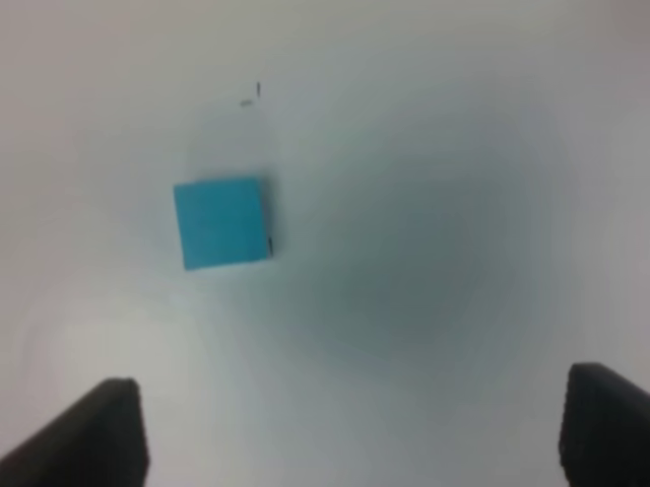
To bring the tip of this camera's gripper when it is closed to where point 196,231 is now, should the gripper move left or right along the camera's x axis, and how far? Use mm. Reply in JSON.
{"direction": "left", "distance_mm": 66}

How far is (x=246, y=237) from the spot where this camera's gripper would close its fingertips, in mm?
194

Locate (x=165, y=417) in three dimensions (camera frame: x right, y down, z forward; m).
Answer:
(-0.088, 0.094, 0.340)

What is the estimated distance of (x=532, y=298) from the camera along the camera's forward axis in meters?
0.361

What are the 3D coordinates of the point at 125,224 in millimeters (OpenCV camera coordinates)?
(-111, -11, 342)

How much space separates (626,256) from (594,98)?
0.309ft

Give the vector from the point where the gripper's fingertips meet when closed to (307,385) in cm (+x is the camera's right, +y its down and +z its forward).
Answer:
(-1.4, 4.9, 22.8)

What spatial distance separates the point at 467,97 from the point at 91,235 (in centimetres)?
22.7

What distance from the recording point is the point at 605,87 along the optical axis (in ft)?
1.206

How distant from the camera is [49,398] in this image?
0.334m

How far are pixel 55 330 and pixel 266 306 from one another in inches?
4.46

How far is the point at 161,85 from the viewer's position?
0.348m

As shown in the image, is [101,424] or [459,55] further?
[459,55]

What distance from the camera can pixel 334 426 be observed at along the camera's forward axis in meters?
0.348

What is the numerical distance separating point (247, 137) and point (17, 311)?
155 mm

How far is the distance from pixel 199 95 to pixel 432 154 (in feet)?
0.449

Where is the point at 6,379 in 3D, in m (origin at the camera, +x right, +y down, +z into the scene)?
(-0.171, 0.072, 0.333)

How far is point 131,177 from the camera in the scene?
1.127ft

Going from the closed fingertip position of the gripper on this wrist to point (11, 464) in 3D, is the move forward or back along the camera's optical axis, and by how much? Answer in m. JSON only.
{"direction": "back", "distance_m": 0.033}

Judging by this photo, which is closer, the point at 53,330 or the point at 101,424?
the point at 101,424

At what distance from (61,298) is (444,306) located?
212mm

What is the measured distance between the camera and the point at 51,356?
33.5 cm

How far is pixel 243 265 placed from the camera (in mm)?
347

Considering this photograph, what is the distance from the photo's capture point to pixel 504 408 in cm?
35.8
